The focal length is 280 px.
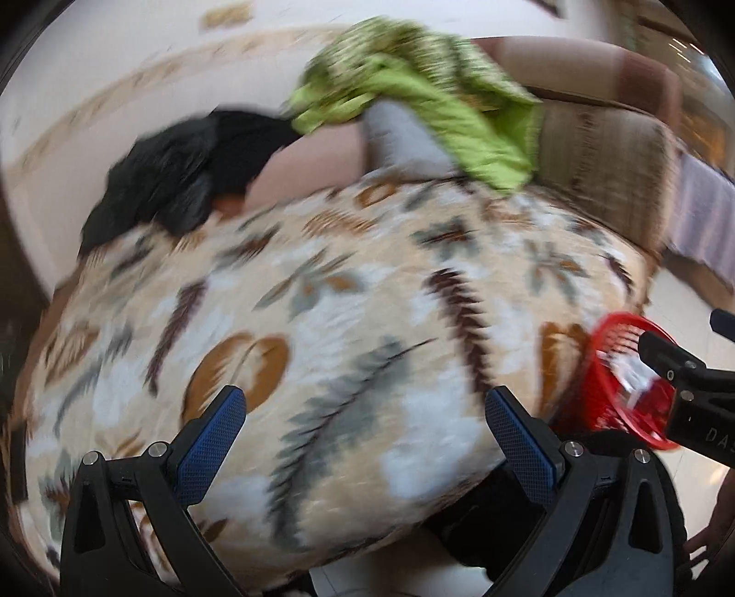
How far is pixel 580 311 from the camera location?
0.30 metres

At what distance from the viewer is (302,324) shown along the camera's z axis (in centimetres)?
32.0

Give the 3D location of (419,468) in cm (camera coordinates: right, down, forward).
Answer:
(4.4, 13.5, 20.3)

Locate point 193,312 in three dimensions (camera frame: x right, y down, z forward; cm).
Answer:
(-25.0, 1.0, 35.5)

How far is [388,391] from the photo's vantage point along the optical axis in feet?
0.81

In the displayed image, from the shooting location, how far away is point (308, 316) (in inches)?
13.11

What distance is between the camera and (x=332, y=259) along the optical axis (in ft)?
1.40

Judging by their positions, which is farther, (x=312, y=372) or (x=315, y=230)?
(x=315, y=230)

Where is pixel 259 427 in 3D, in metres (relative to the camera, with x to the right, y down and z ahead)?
(-0.094, 0.107, 0.220)

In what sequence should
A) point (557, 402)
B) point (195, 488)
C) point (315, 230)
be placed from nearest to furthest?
point (195, 488), point (557, 402), point (315, 230)

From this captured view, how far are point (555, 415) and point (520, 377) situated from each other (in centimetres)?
8.1

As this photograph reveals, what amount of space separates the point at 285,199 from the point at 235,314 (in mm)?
466

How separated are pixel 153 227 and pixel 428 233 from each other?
0.67 metres

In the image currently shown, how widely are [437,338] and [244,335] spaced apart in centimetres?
22.3

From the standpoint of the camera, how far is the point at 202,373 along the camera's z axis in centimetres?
26.8

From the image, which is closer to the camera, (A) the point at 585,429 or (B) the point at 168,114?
(A) the point at 585,429

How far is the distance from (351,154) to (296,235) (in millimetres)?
401

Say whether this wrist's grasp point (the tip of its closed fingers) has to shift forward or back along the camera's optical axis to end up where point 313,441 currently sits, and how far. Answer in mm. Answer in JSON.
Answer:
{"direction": "forward", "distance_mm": 82}

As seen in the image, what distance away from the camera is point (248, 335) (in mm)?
315

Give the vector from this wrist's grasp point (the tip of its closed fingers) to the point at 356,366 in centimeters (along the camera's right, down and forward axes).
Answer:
(-0.9, 2.4, 13.9)

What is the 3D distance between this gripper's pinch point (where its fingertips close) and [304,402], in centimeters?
13.3

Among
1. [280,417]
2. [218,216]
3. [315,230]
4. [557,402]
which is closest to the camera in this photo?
[280,417]

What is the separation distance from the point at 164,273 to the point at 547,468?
0.58 meters

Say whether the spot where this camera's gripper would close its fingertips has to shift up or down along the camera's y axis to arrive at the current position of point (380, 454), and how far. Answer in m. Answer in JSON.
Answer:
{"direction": "down", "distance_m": 0.086}

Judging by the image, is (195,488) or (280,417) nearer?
(195,488)

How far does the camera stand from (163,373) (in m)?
0.27

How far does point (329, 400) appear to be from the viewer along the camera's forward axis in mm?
242
